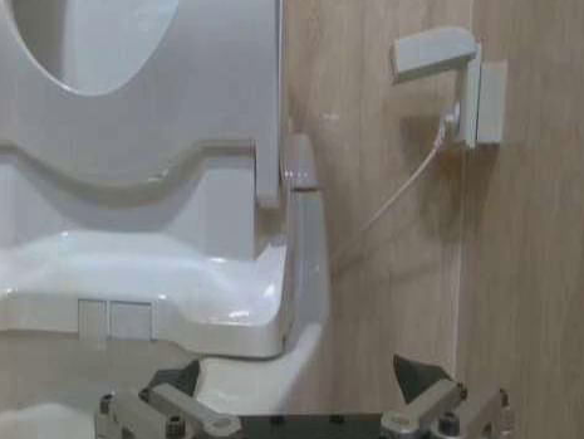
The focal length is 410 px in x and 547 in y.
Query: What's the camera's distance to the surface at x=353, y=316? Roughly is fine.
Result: 0.76 meters
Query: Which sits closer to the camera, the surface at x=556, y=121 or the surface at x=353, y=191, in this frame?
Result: the surface at x=556, y=121
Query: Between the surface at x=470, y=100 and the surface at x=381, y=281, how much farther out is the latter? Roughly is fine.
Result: 0.16 meters
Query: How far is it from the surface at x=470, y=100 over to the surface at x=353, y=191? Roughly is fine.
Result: 0.23 meters
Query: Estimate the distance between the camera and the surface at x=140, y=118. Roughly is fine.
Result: 0.40 meters
